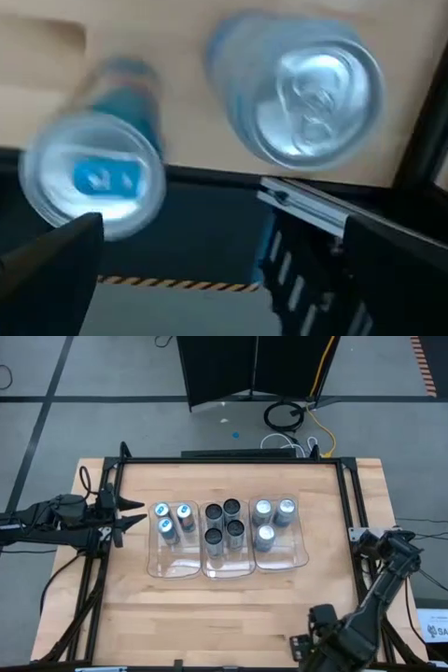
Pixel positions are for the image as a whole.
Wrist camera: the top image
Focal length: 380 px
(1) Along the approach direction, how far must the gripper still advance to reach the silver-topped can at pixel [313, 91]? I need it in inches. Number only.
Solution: 2.2
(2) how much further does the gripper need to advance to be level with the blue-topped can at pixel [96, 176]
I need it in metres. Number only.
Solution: 0.040
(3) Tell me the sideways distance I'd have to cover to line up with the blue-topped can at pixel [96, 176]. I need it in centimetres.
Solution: left 4.6
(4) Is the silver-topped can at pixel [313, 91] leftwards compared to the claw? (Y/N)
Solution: N
